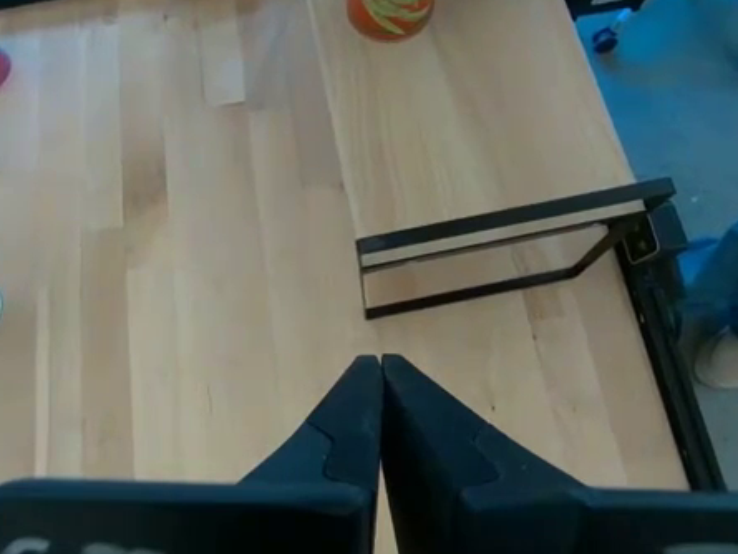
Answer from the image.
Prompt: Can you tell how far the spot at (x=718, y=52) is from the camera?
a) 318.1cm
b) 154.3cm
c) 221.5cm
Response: b)

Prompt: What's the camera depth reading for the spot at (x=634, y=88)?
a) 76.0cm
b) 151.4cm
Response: b)

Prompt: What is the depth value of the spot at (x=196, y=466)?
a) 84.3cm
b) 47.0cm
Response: b)

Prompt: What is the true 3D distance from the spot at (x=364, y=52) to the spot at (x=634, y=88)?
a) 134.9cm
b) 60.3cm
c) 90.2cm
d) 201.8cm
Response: a)

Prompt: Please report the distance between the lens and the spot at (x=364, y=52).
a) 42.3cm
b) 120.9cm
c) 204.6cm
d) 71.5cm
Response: a)

